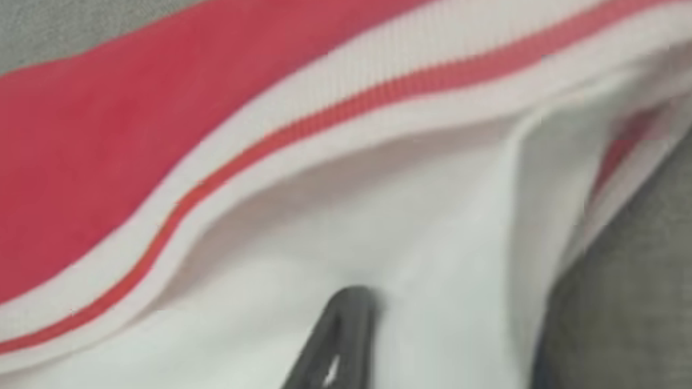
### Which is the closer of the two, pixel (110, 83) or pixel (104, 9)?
Going with pixel (110, 83).

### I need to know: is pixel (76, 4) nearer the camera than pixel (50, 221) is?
Nope

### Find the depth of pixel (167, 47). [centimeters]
14.7 centimeters, roughly.

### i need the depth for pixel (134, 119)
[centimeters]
It's about 14.3 centimeters away.

